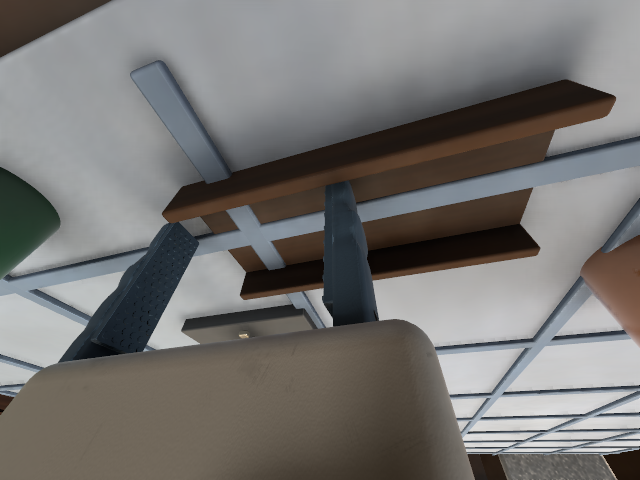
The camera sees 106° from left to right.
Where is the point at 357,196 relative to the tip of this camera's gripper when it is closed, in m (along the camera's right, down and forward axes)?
(0.017, 0.000, 0.010)

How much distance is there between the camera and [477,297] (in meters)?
0.226

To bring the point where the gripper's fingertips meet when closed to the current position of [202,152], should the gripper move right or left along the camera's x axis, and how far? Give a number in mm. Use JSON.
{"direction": "left", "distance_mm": 66}

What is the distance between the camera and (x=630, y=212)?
0.151 meters

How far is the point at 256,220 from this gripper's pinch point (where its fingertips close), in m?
0.054

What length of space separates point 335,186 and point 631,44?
12.8 centimetres

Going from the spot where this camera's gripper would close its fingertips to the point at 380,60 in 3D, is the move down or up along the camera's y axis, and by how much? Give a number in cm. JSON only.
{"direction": "up", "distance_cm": 4.9}

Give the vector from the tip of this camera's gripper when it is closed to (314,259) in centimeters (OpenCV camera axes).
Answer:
(-1.0, 4.1, 5.1)

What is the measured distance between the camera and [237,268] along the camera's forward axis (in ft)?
0.661

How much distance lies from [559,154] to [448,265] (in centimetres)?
7.9

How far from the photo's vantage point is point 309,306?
0.760 feet

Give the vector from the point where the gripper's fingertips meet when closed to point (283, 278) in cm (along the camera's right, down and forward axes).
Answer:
(-3.3, 5.5, 4.8)

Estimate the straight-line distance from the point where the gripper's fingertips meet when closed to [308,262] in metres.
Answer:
0.069

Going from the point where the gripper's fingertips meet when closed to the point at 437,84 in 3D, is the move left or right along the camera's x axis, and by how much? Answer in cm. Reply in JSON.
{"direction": "right", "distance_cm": 4.6}

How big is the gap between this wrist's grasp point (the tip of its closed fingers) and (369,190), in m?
0.024

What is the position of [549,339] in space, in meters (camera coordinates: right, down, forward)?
(0.260, 0.113, 0.274)

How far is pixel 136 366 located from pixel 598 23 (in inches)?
7.74

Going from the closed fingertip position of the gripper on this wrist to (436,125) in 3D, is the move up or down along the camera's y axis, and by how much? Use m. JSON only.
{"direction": "up", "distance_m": 0.025}

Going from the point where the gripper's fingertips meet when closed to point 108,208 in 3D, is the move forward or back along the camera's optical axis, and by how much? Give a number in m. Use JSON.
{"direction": "forward", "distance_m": 0.024}

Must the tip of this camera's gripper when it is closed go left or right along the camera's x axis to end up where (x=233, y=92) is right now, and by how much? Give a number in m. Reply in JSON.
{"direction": "left", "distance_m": 0.045}
